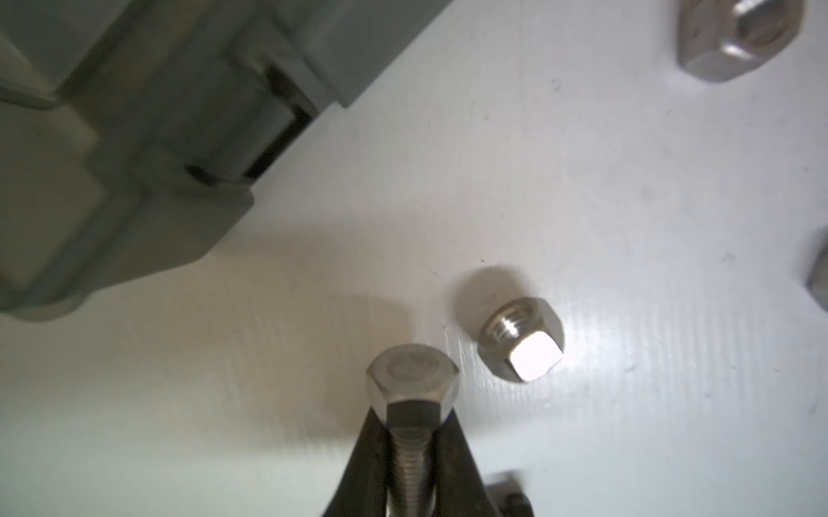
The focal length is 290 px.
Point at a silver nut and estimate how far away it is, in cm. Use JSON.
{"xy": [520, 338], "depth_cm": 7.9}
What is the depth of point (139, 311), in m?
0.10
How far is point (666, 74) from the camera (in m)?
0.09
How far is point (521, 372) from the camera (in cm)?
8.0
